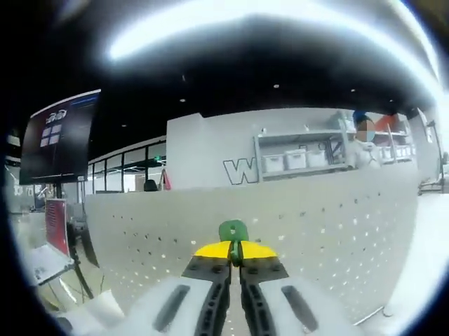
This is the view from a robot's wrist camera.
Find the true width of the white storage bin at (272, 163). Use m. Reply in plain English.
Around 0.300 m across.
